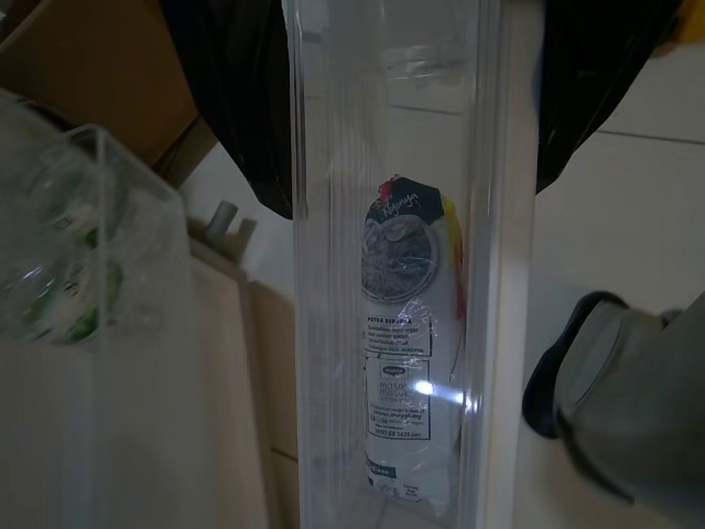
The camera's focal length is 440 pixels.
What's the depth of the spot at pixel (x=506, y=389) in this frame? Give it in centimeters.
It's about 8.7 centimeters away.
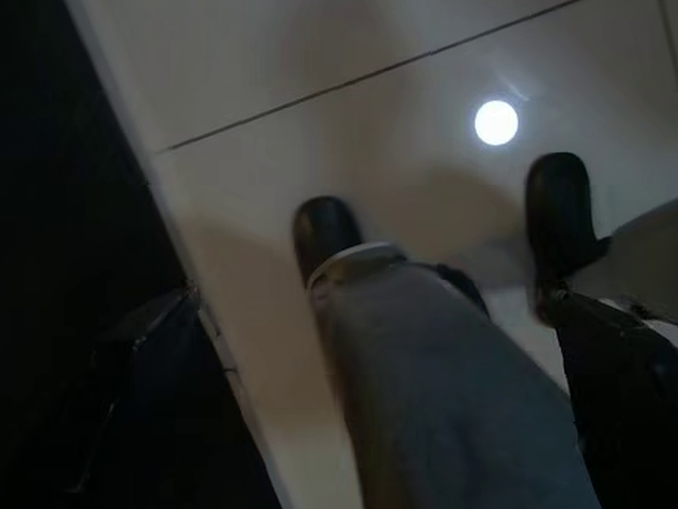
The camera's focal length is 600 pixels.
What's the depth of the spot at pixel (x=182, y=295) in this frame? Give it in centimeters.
It's about 10.4 centimeters away.
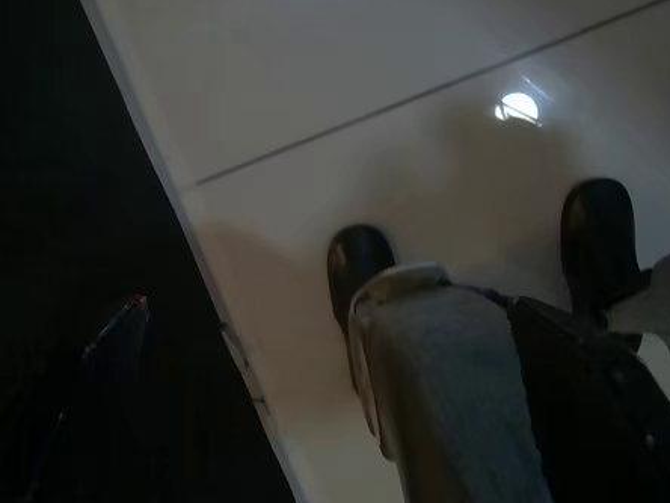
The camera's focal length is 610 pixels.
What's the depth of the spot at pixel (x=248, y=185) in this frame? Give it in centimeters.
It's about 60.6 centimeters away.
